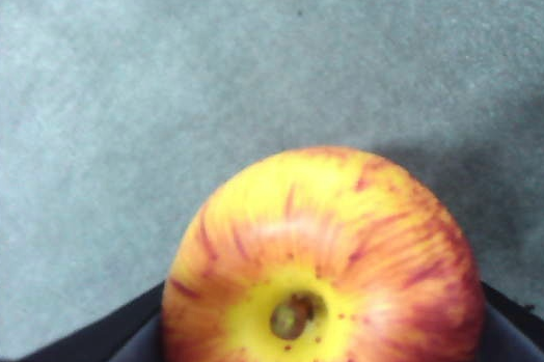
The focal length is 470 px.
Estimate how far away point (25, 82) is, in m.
0.163
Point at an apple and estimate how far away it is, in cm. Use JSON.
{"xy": [323, 281], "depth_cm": 8.3}
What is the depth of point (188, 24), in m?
0.153
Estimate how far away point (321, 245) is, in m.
0.082
